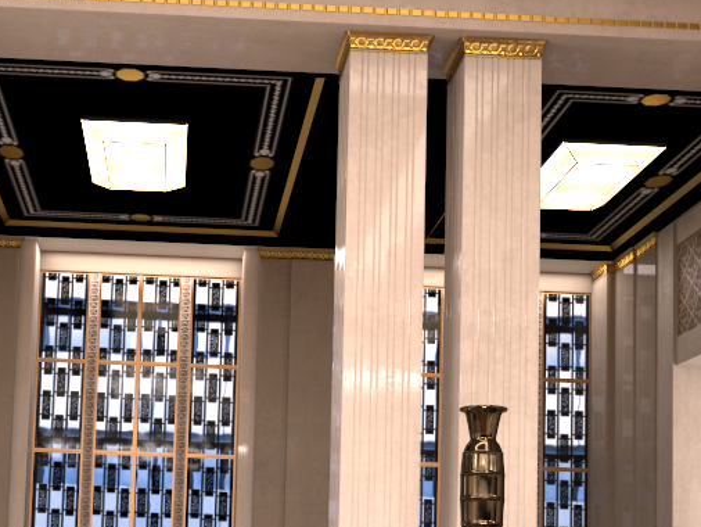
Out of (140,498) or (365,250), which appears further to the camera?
(140,498)

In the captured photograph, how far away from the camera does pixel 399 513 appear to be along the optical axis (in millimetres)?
10485

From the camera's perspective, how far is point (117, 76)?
503 inches

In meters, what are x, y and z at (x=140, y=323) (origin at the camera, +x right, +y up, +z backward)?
(-3.09, -0.86, -18.03)

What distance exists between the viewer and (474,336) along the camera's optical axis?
11.0 meters

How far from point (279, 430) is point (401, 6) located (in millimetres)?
7473

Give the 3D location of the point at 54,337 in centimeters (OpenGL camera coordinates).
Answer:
(-434, -104, -1779)

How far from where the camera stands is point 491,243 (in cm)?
1125

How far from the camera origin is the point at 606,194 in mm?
15653

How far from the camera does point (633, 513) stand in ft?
55.5

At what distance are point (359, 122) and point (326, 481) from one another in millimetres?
7196

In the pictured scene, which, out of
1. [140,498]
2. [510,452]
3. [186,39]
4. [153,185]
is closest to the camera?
[510,452]

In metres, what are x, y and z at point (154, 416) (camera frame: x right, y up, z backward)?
(-2.86, -2.20, -17.70)

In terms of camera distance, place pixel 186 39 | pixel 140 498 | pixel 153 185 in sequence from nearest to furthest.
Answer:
pixel 186 39
pixel 153 185
pixel 140 498

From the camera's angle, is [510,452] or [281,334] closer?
[510,452]

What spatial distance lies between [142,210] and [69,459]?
12.4 ft

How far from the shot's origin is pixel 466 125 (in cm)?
1151

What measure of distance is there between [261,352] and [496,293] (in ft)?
22.9

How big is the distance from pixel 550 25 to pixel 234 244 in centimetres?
723

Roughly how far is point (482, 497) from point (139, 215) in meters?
9.09

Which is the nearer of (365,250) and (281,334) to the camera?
(365,250)

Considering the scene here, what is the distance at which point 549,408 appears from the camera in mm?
18579

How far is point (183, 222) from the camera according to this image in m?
17.3
